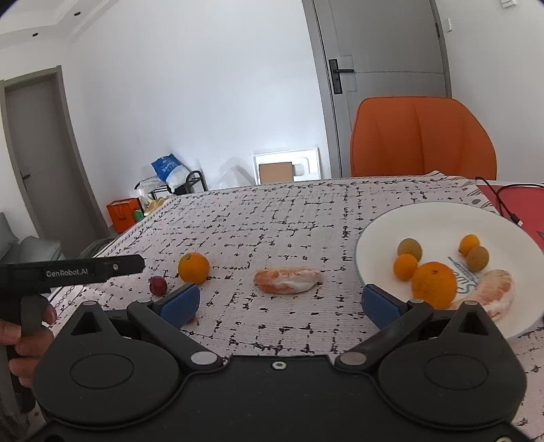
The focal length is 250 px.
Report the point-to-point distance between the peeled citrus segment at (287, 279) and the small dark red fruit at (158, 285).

about 0.149 m

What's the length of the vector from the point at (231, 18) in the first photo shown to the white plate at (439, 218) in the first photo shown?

about 1.793 m

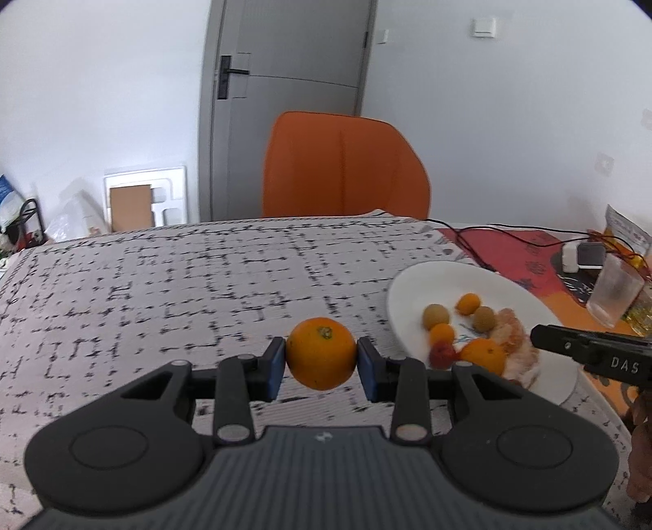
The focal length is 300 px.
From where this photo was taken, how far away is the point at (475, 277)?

about 0.314 m

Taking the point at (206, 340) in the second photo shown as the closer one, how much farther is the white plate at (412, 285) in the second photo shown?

about 0.058 m

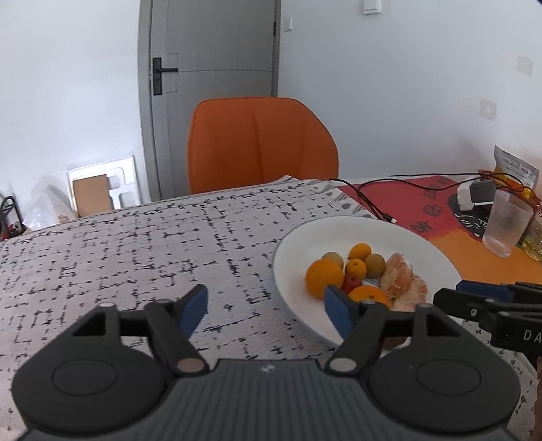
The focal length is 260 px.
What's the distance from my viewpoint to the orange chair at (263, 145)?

about 0.739 m

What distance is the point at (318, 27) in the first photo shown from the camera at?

about 1.203 m

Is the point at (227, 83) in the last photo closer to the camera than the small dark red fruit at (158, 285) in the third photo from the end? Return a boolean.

false

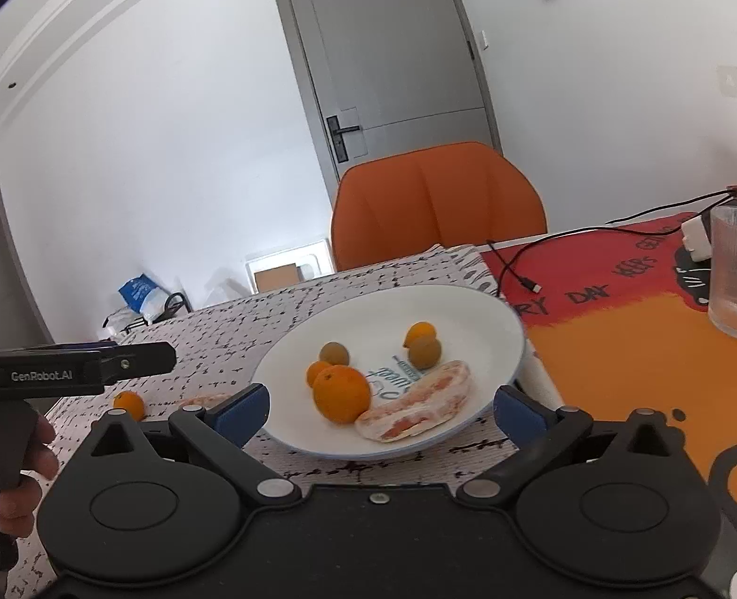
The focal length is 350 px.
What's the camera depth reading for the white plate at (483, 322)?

about 0.263 m

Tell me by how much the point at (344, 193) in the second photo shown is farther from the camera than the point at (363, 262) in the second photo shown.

about 0.387 m

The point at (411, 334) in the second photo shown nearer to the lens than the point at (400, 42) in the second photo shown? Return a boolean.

true

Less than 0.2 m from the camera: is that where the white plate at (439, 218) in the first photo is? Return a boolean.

false

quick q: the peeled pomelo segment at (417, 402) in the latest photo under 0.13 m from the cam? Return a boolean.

false

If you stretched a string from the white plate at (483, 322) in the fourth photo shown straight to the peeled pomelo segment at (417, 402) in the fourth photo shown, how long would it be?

about 0.094 m

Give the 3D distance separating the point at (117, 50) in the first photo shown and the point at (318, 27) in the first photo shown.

about 1.708 m

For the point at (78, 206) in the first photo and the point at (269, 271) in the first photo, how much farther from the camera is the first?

about 1.735 m

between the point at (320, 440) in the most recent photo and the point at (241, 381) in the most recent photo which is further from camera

the point at (241, 381) in the most recent photo

